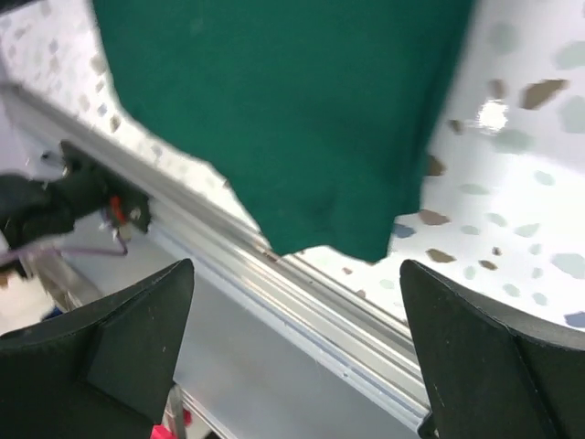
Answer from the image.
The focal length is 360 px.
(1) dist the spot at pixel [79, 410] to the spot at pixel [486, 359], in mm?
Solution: Around 87 millimetres
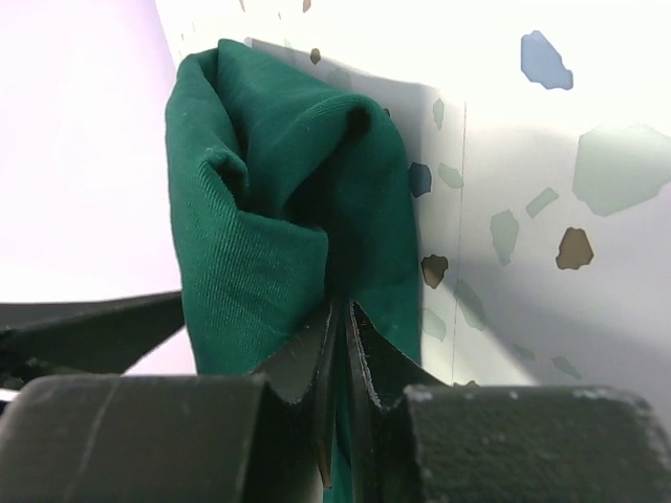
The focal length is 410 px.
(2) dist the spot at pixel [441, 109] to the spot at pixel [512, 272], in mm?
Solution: Around 51 millimetres
